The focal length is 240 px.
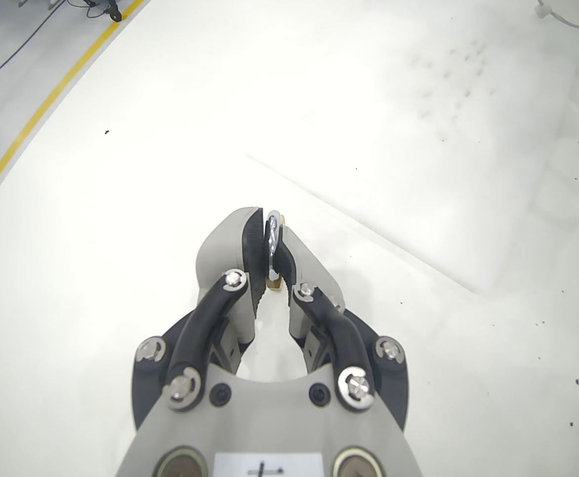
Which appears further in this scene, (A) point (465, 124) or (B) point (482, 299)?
(A) point (465, 124)

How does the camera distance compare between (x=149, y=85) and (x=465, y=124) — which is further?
(x=149, y=85)

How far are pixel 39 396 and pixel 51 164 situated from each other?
0.204 m

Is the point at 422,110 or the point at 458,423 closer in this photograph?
the point at 458,423

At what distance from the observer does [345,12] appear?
0.218 metres

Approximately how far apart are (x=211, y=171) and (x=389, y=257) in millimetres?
150

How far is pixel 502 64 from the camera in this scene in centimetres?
19.2

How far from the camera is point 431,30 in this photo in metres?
0.205

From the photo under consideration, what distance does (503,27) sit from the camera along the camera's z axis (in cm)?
20.3

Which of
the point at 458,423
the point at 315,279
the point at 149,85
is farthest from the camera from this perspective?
the point at 149,85

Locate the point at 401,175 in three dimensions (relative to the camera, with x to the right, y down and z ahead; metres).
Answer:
(0.081, -0.046, 0.173)

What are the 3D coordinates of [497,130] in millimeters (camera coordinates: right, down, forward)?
(161, -83, 177)

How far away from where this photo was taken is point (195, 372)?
2.38 inches

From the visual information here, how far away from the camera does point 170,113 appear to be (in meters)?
0.205

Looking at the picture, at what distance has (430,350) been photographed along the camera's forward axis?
14.9 centimetres

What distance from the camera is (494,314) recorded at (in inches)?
5.94

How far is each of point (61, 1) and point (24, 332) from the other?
2995mm

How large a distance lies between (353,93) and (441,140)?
0.258ft

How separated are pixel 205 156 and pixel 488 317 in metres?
0.234

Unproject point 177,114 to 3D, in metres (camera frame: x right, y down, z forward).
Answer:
(-0.103, -0.114, 0.205)

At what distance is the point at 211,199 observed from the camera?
18.1cm

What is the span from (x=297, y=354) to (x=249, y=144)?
0.162 m

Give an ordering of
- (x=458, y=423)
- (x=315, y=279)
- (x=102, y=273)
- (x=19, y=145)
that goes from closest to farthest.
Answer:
1. (x=315, y=279)
2. (x=458, y=423)
3. (x=102, y=273)
4. (x=19, y=145)
